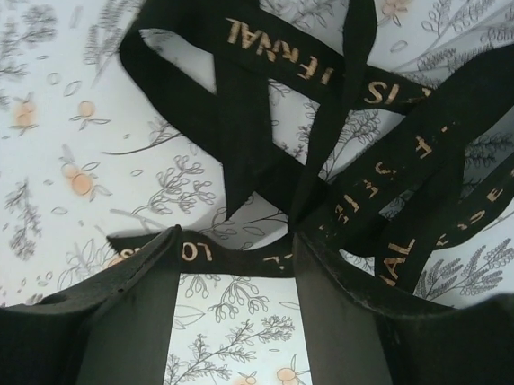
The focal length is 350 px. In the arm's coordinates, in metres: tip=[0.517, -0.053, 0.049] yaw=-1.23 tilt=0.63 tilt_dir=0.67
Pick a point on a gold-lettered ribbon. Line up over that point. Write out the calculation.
Gold-lettered ribbon: at (248, 157)
Where the gripper would land: (253, 211)
Error right in the image ≈ -0.003 m
Error up in the image ≈ 0.029 m
Image right, in the arm's axes = (cos(yaw), sin(yaw)) = (cos(-1.23), sin(-1.23)) = (0.334, -0.942)
Image up, in the arm's axes = (-sin(yaw), cos(yaw)) = (0.942, 0.334)
Move = error right × image right + error up × image up = -0.003 × (0.334, -0.942) + 0.029 × (0.942, 0.334) = (0.026, 0.013) m
Goal = tip + move = (0.517, -0.053) + (0.026, 0.013) = (0.543, -0.040) m
Distance to move = √(0.026² + 0.013²) = 0.029 m
Lined up to begin with (within 0.02 m)? 0.029 ≥ 0.02, so no
